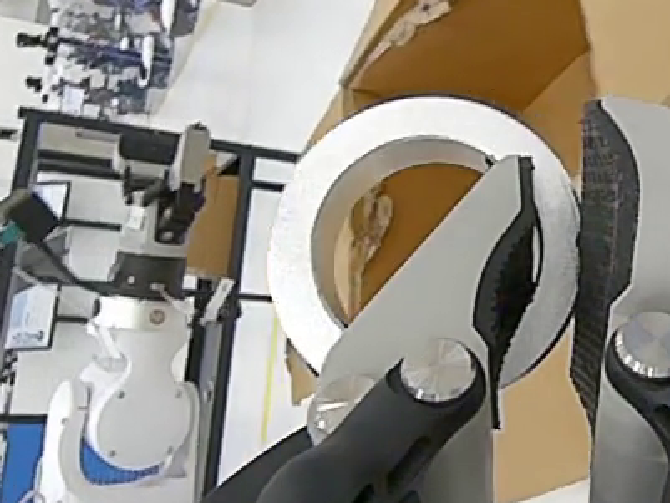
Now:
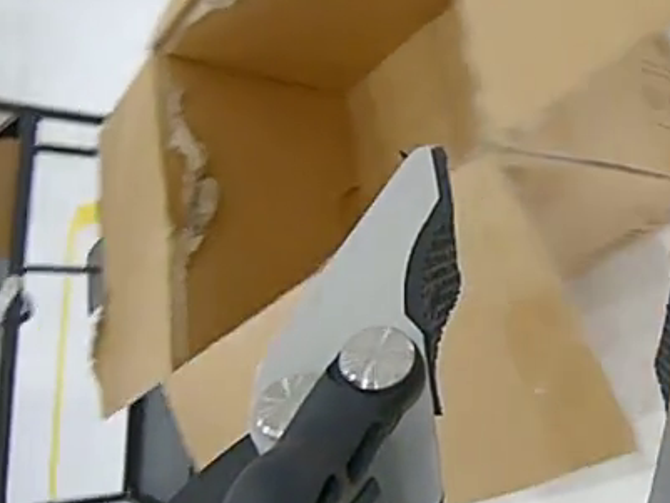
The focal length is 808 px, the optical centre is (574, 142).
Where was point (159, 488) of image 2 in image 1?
hidden
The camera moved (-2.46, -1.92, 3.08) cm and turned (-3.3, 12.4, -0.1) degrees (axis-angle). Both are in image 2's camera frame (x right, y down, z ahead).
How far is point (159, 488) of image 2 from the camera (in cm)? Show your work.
Match in image 1: hidden, so can't triangulate
Estimated depth ≈ 156.5 cm
